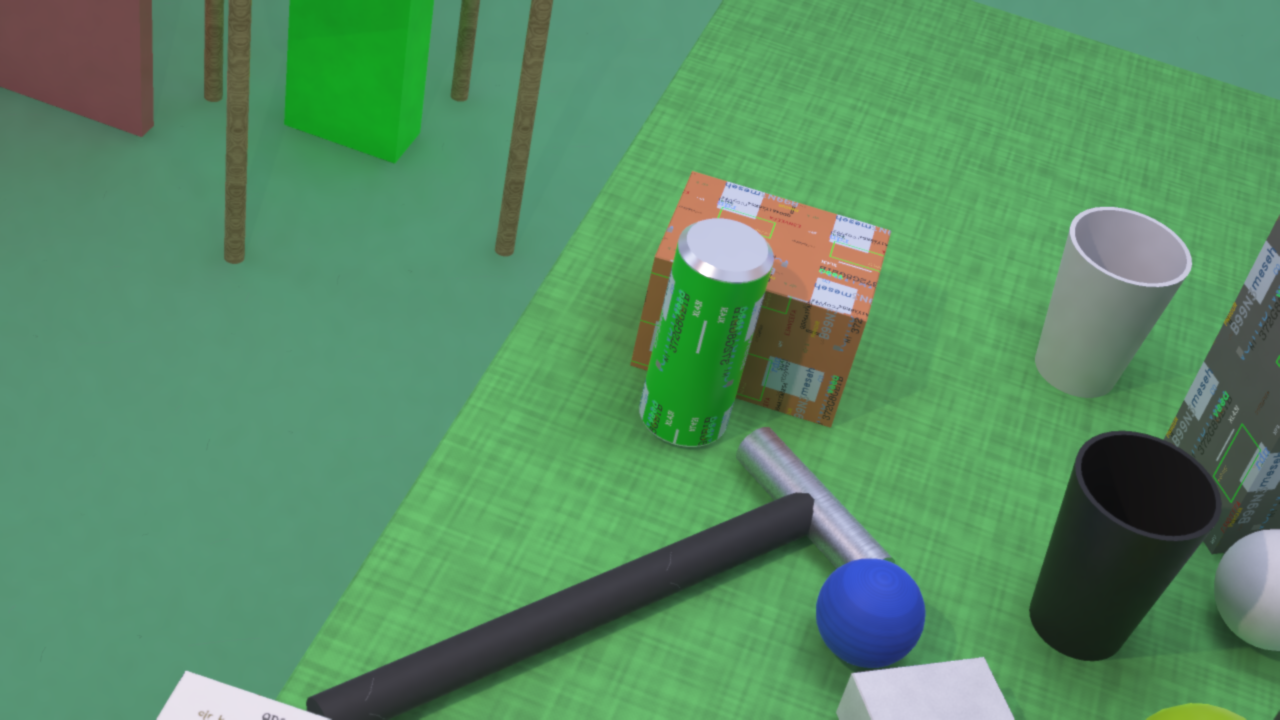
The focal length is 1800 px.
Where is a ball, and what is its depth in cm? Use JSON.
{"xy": [870, 613], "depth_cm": 90.9}
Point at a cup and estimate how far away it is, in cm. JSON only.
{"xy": [1107, 303], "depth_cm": 107.9}
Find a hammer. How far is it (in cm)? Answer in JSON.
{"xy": [617, 589], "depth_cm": 92.5}
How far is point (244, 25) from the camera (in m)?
2.213
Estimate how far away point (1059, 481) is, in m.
1.078
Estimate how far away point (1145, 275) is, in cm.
112.9
